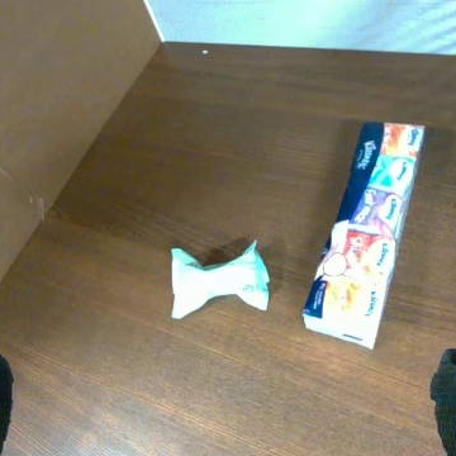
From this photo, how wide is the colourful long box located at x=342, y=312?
6.7 cm.

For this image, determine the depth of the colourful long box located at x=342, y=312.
40.5 cm.

